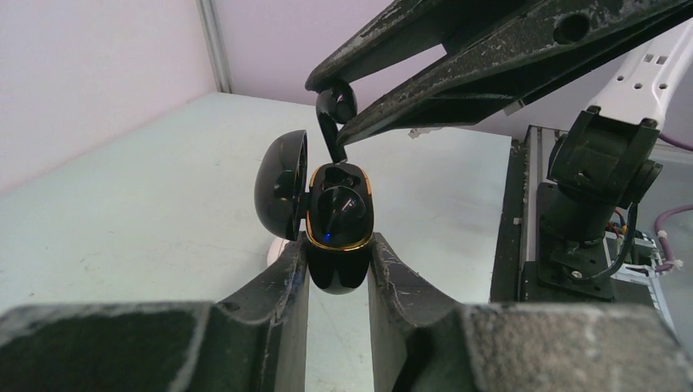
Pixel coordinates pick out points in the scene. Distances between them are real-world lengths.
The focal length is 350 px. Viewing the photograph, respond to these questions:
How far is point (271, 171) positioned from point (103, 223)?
476 millimetres

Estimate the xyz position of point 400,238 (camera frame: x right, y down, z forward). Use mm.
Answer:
(63, 52, 437)

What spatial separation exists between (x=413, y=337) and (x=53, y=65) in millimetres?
736

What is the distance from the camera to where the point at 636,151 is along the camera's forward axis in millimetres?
321

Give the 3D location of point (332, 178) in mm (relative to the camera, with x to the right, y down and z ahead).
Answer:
(-6, -7, 129)

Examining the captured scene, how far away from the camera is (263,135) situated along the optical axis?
67.6 cm

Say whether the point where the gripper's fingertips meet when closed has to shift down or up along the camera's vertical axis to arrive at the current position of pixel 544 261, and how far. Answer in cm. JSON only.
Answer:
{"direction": "down", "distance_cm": 5.4}

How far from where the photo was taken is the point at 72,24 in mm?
568

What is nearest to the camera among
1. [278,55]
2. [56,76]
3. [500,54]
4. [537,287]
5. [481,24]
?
[500,54]

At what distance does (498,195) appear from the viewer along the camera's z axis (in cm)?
50.4

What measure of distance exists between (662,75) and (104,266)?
24.40 inches

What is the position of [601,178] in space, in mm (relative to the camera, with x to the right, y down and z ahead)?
(243, -18, 336)

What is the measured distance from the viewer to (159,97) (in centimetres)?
74.7

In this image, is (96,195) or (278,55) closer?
(96,195)

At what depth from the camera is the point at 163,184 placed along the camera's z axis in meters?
0.55

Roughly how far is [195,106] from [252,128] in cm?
20.0

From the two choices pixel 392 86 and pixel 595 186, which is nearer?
pixel 595 186

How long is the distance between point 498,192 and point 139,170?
0.57 meters

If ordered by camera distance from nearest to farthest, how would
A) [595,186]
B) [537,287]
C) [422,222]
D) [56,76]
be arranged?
[595,186], [537,287], [422,222], [56,76]

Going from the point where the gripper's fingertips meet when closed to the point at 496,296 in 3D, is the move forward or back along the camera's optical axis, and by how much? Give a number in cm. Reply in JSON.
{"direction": "forward", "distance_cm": 22.5}

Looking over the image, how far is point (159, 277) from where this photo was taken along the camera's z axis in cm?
39.4

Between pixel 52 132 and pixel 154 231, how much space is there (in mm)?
306

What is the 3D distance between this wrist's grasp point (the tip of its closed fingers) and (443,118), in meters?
0.07

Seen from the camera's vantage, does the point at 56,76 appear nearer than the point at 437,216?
No

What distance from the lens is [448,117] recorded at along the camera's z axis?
0.508ft

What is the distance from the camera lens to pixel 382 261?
0.11 metres

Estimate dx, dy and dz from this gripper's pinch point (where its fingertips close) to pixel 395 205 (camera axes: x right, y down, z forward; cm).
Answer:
(6.8, -0.6, 34.3)
